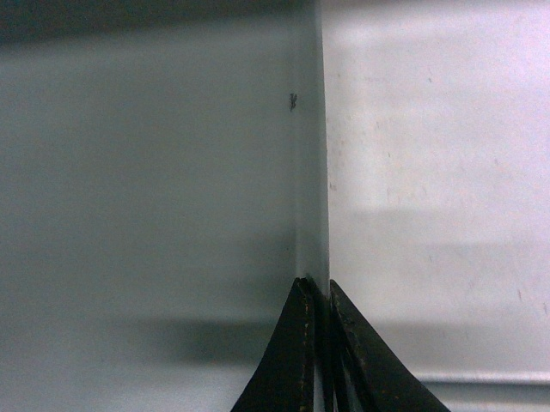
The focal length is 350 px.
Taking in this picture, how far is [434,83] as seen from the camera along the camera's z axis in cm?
13.3

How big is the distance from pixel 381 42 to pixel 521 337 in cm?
11.4

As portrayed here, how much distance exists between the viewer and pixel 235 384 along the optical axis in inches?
3.97

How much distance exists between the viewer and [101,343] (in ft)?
0.356

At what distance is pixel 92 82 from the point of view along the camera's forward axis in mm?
140

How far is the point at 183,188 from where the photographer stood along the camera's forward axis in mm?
120

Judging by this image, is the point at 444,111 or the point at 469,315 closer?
the point at 469,315

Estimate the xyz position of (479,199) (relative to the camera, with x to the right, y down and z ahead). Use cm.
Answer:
(6.8, -0.4, 11.6)

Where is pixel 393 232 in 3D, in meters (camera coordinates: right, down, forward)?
(0.038, 0.007, 0.116)

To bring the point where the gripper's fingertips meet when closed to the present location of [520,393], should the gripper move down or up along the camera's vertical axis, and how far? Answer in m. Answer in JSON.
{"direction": "down", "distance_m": 0.028}

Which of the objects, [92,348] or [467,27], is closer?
[92,348]

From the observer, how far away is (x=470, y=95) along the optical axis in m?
0.129

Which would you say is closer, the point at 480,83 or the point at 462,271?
the point at 462,271

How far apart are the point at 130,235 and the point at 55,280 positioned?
30 millimetres

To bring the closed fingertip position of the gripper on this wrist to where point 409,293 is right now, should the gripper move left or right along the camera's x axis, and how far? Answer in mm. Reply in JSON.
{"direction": "right", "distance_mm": 32}

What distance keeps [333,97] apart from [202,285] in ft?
0.262

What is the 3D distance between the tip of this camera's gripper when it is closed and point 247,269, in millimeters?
21

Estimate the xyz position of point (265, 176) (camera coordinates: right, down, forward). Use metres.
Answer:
(-0.005, -0.012, 0.115)

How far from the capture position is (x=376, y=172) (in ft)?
0.410

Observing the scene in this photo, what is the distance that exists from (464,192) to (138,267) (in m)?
0.113

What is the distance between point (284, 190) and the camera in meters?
0.113

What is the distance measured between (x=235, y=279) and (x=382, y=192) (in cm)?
6.0

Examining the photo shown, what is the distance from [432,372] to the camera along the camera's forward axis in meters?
0.098

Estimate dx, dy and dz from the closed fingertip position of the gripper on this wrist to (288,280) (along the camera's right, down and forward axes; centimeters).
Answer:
(-0.7, -0.2, 0.5)

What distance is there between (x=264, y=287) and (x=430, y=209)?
63 millimetres
